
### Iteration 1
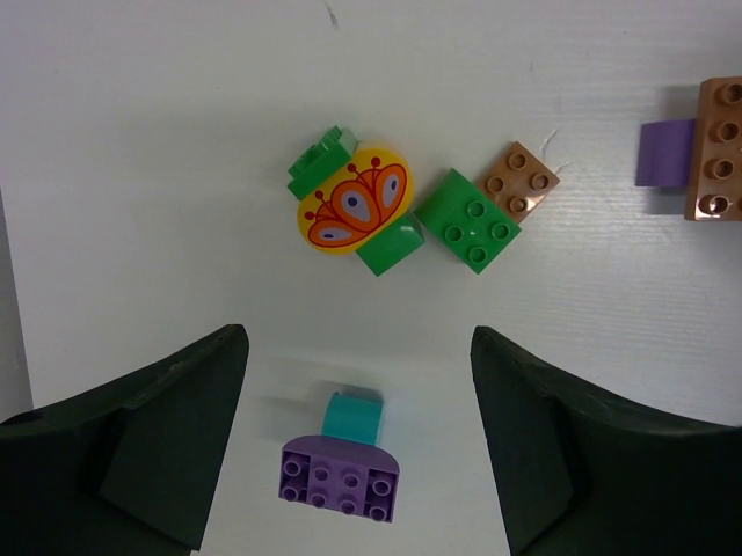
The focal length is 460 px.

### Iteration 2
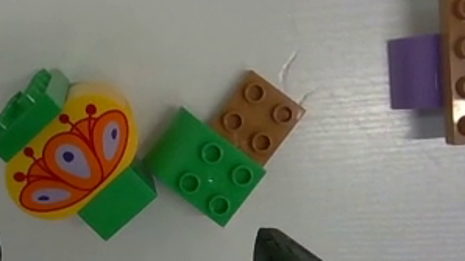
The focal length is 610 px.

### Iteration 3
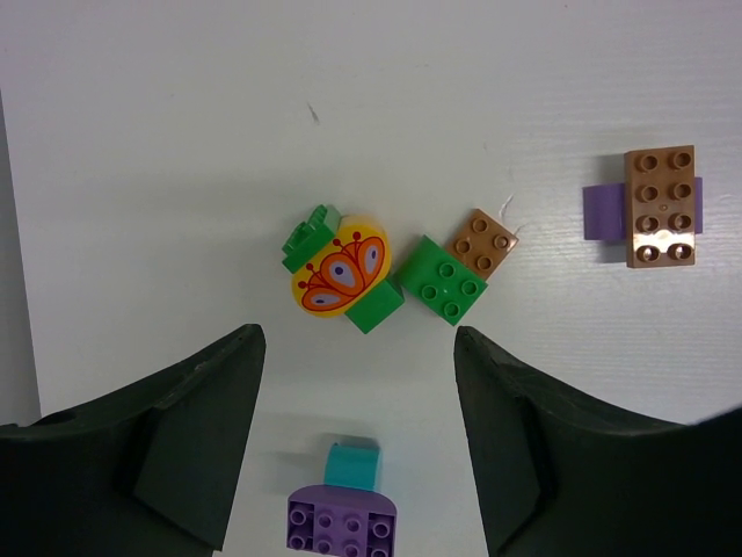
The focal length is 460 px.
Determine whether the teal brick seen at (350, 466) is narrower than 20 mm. Nope.

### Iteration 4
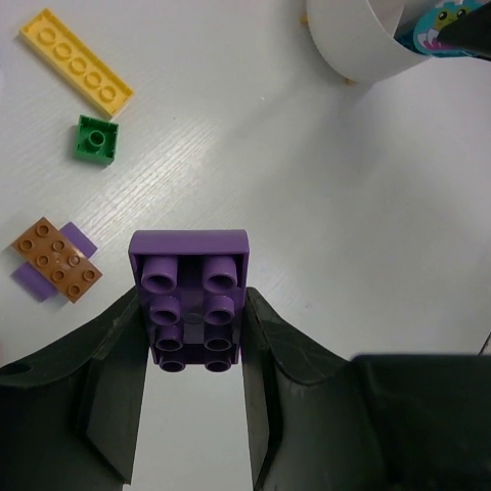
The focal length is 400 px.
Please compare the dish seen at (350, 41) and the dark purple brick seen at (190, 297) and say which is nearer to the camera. The dark purple brick.

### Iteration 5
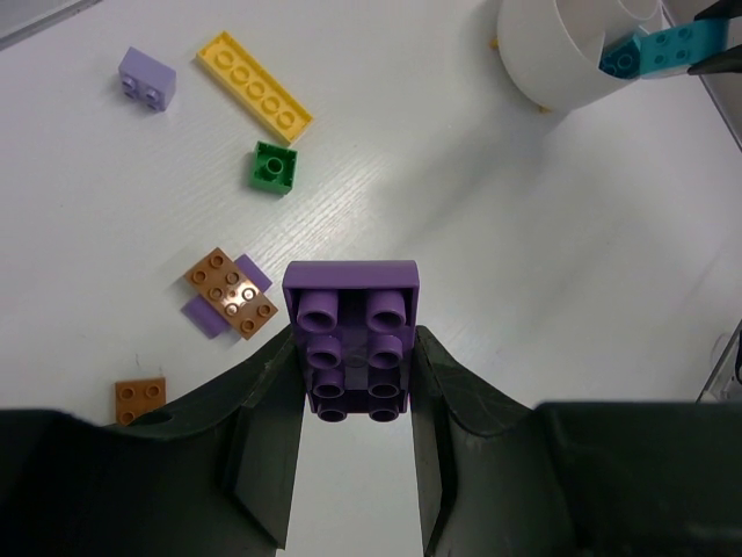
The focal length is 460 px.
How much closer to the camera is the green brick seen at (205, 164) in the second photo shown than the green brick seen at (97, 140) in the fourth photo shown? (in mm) 72 mm.
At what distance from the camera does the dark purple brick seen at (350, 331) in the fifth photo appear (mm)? Approximately 115 mm.
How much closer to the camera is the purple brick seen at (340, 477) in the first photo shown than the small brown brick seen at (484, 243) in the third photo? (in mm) 38 mm.
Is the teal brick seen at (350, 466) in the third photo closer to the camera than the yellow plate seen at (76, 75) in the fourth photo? Yep.
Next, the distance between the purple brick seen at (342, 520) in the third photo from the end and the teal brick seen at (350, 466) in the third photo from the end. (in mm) Approximately 33 mm.
